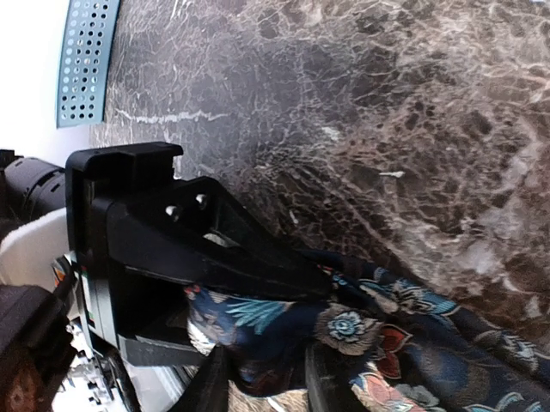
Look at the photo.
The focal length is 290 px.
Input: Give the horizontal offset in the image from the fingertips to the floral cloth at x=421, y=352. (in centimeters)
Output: right: 5
